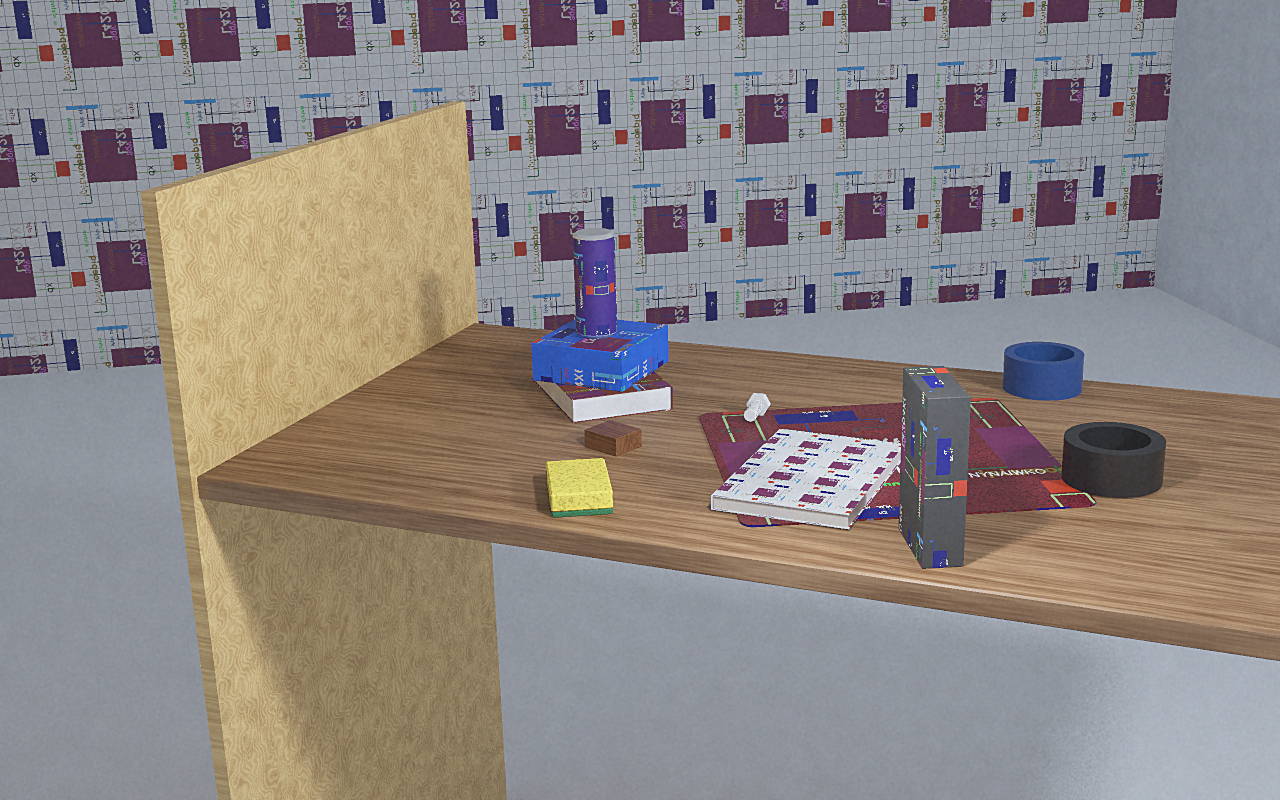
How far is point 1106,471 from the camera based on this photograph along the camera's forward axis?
1679 mm

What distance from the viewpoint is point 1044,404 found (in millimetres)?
1983

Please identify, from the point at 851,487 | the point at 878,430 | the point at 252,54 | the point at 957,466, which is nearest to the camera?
the point at 957,466

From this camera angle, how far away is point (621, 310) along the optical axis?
538.6cm

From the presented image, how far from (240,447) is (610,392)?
45.3 cm

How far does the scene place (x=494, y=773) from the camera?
8.629 feet

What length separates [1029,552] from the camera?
1564 mm

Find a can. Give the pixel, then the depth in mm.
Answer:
(595, 282), 1993 mm

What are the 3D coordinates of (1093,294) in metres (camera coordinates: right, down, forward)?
(1.622, -0.377, 5.661)

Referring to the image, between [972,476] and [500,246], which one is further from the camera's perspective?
[500,246]

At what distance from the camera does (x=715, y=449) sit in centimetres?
185.4

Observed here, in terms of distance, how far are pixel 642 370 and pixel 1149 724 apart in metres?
1.395

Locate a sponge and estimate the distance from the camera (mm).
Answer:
(579, 488), 1683 mm

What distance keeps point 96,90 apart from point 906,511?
3933mm

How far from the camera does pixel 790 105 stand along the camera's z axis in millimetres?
5276

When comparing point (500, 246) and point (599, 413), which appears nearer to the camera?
point (599, 413)

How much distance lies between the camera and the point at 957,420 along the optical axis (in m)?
1.486

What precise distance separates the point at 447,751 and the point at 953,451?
124.2 cm

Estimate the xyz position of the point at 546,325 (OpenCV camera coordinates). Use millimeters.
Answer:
(-316, -252, 5351)
